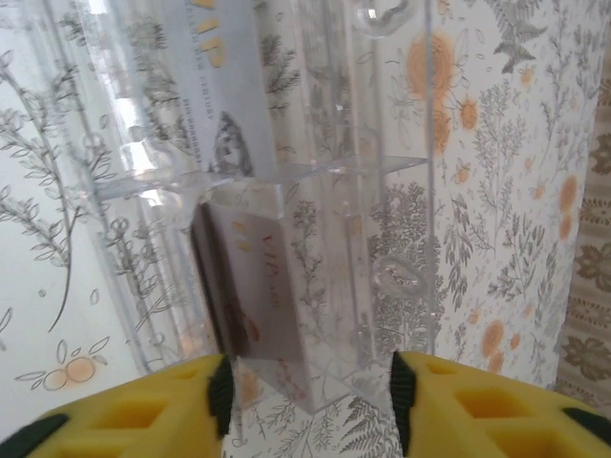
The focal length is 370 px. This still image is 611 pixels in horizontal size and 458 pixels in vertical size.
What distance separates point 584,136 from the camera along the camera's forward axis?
1.311 feet

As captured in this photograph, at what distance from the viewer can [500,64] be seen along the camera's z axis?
29.0 cm

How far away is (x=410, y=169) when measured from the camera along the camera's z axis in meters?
0.260

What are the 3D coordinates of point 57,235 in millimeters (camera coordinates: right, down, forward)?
(-104, 3, 153)

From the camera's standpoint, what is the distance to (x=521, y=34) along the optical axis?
29.6 centimetres

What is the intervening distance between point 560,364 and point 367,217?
0.500 metres

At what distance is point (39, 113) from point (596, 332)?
636mm

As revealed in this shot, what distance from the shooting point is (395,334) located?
293mm

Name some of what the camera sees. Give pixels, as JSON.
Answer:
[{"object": "whitish card", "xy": [257, 286]}]

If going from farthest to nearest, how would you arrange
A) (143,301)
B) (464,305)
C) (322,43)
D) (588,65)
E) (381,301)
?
(588,65), (464,305), (381,301), (322,43), (143,301)

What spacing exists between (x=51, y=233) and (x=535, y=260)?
0.431 meters

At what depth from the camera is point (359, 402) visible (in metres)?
0.288

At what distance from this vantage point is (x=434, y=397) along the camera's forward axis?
0.068 metres

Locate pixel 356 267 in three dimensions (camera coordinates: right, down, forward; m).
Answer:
(0.033, 0.026, 0.253)

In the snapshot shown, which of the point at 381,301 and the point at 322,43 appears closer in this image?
the point at 322,43

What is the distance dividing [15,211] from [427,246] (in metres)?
0.254

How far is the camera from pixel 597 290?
484 mm

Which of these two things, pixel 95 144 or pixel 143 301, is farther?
pixel 143 301
